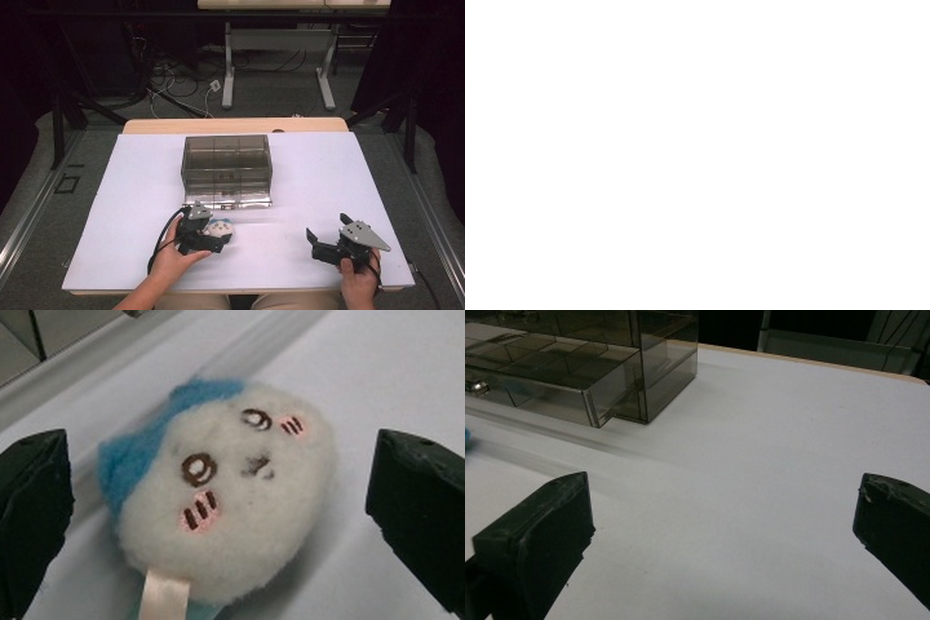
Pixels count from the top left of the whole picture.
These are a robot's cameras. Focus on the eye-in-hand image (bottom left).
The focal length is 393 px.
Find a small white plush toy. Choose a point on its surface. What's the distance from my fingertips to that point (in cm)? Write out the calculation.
Where the fingertips would meet: at (227, 475), depth ≈ 11.4 cm
Small white plush toy: at (224, 495), depth ≈ 8.9 cm
Ahead = object depth - fingertip depth = 8.9 - 11.4 = -2.5 cm
Right of the fingertips ≈ -0.3 cm
Down from the fingertips ≈ 0.3 cm
Distance = √(ahead² + right² + down²) = √((-2.5)² + (-0.3)² + 0.3²) = 2.5 cm
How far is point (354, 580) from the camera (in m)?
0.12
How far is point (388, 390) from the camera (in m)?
0.15
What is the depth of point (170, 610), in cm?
8.6
